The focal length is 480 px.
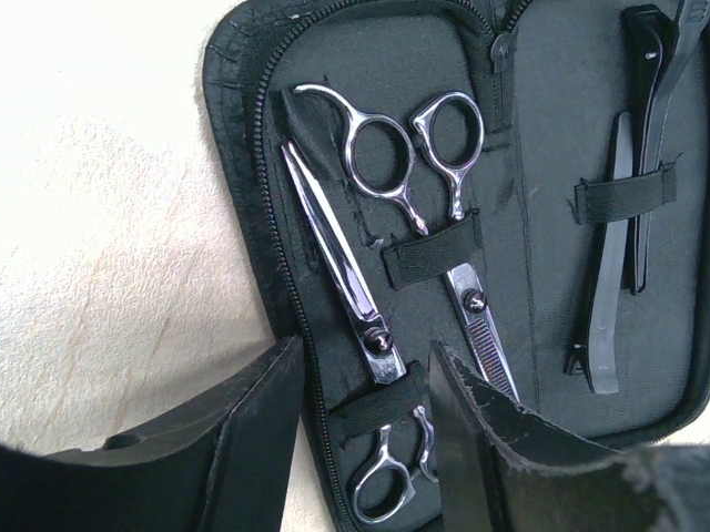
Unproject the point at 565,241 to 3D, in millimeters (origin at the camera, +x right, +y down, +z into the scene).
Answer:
(90, -11, 197)

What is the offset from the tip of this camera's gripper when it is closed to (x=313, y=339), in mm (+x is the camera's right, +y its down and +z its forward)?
(-17, -1, 10)

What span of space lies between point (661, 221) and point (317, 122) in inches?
6.80

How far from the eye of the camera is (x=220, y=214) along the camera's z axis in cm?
14.2

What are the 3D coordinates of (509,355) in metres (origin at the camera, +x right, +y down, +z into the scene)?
(0.067, 0.038, 0.200)

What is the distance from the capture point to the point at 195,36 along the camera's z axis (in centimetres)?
12.9

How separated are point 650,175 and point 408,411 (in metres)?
0.144

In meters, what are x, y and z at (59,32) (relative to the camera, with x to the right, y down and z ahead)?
(-0.069, -0.055, 0.116)

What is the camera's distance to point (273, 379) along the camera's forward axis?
0.351ft

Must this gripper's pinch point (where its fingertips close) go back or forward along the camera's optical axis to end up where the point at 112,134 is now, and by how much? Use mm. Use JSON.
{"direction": "back", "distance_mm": 23}

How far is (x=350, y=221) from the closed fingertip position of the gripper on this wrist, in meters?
0.041

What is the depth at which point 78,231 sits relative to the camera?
0.127 m

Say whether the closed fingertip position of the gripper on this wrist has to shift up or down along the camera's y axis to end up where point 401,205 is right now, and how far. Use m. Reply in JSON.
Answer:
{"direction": "up", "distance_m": 0.046}

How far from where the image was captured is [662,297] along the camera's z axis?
0.748 ft

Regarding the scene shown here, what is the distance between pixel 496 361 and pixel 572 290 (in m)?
0.049

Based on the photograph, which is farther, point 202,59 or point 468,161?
point 468,161

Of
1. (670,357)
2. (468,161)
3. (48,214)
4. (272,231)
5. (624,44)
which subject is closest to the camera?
(48,214)

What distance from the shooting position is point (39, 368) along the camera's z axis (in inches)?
5.15

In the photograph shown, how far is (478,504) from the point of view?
6.6cm

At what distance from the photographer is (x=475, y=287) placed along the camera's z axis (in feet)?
0.596

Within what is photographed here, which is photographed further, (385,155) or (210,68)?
(385,155)

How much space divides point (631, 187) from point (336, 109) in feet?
0.439

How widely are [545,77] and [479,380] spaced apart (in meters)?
0.128

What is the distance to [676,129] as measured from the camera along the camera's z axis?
203mm

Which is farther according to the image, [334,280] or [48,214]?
[334,280]

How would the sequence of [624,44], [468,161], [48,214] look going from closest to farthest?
1. [48,214]
2. [468,161]
3. [624,44]

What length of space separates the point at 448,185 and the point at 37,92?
0.119m
